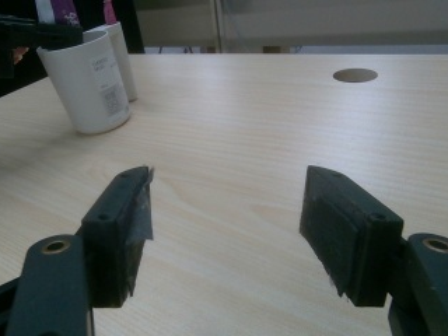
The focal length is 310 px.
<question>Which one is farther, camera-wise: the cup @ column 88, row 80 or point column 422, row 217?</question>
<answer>cup @ column 88, row 80</answer>
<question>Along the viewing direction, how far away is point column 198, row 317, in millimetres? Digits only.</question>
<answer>155</answer>
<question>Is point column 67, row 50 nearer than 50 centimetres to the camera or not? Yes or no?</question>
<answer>Yes</answer>
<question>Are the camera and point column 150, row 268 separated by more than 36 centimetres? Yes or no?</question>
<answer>No</answer>
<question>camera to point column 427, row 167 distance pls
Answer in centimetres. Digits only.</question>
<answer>23.1</answer>
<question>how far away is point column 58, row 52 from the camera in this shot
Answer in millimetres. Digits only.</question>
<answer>281</answer>
